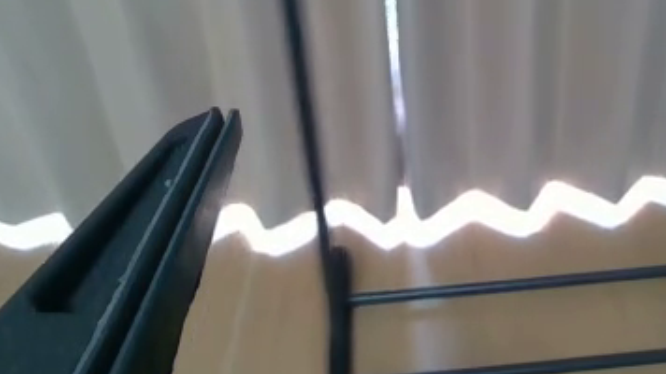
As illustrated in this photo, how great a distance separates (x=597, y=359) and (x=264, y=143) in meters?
0.59

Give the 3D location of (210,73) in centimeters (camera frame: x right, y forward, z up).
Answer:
(-18.0, 93.0, 17.1)

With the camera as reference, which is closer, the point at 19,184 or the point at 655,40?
the point at 655,40

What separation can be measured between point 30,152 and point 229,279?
1.277 feet

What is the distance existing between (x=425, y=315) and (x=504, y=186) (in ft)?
0.89

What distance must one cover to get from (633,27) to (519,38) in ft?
0.55

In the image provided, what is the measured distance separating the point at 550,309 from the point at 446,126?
0.33m

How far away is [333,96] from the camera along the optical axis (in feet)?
3.11

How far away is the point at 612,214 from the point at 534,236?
153mm

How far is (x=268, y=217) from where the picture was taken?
108.1 cm

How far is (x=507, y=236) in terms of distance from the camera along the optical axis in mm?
1015

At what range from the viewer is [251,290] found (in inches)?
38.65

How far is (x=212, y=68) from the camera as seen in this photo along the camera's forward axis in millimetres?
925

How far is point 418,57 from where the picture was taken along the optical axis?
0.88 meters

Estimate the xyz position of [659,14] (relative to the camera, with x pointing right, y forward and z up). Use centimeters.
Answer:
(46.8, 80.5, 24.9)

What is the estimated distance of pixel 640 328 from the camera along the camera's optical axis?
2.764ft

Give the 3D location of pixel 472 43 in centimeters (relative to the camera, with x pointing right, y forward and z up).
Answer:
(20.6, 87.1, 21.3)

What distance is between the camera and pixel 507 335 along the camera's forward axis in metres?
0.87

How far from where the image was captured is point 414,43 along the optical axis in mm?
865
